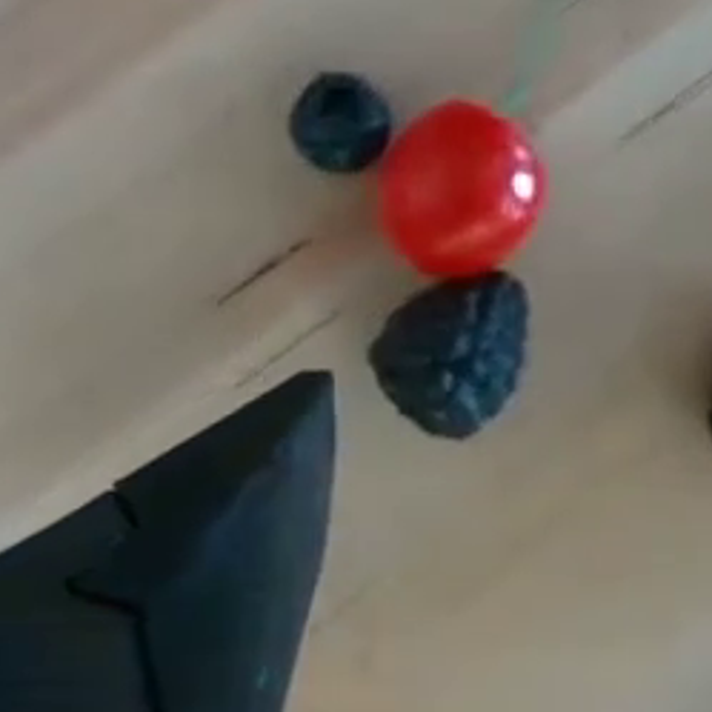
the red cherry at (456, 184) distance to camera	13.6 centimeters
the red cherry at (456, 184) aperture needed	2.6 centimeters
